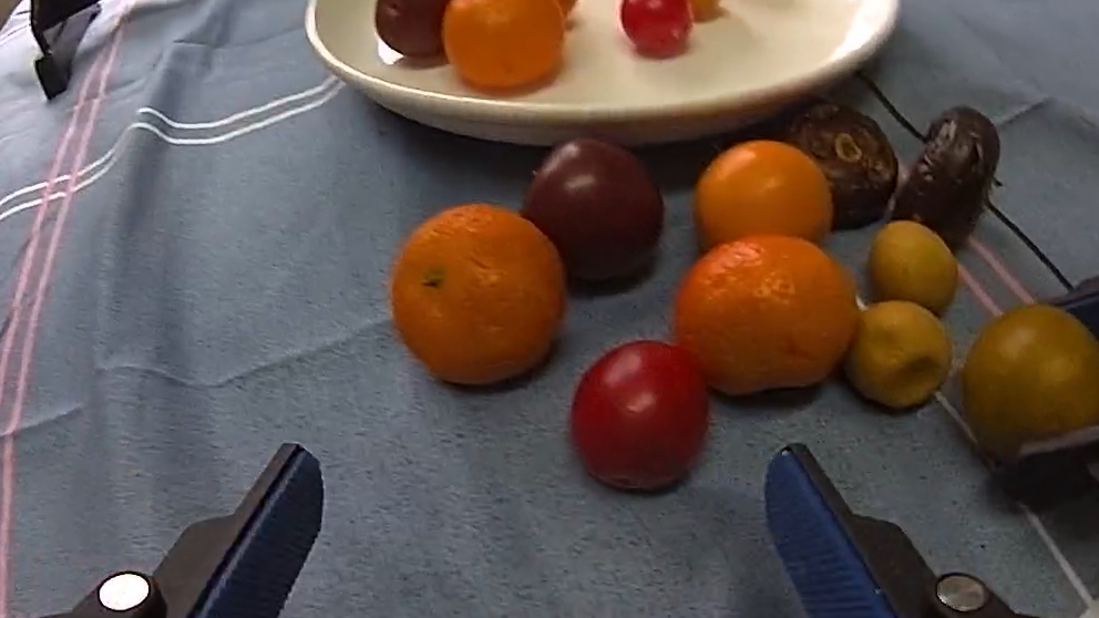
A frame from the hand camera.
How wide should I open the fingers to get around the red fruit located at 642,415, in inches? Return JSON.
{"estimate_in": 1.2}

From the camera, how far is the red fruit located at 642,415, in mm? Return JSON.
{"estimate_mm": 137}

